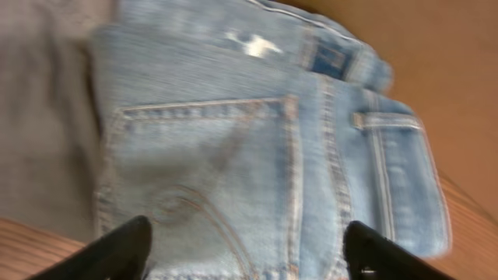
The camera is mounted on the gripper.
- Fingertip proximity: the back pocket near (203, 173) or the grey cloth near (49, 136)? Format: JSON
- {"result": "back pocket"}
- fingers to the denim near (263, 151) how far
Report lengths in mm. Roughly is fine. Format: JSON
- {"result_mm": 85}
